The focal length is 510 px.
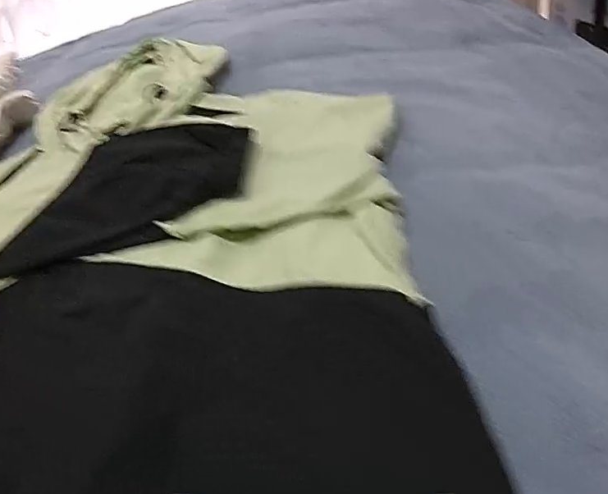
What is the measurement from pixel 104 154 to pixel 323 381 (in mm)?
381

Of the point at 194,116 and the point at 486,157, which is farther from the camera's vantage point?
the point at 194,116

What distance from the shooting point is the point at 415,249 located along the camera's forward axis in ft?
1.036

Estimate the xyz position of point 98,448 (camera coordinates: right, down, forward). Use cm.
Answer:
(-10.0, 9.2, 21.3)

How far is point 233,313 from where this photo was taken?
279mm

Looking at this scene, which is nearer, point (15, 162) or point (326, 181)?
point (326, 181)

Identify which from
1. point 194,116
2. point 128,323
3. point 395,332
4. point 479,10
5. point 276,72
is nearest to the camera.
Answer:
point 395,332

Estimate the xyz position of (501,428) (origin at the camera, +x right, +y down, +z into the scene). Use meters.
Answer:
(0.092, 0.080, 0.207)

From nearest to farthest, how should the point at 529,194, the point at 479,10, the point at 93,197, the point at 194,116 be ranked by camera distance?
1. the point at 529,194
2. the point at 93,197
3. the point at 194,116
4. the point at 479,10

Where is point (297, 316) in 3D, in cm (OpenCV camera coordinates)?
(-0.3, 3.7, 26.5)

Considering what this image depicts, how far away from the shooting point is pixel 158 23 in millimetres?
1084

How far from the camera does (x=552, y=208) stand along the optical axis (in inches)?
13.40

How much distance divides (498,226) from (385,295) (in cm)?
11.7

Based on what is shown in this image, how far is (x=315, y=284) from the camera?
0.289 metres

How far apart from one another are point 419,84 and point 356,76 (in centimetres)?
7.9

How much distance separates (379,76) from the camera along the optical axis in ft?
1.902

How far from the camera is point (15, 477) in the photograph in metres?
0.204

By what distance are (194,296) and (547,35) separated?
28.00 inches

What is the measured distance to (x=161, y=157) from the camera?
18.11 inches

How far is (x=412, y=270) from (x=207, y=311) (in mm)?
124

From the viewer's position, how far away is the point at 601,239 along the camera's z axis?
1.015 feet

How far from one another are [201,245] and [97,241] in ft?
0.310

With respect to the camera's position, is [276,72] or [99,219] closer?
[99,219]
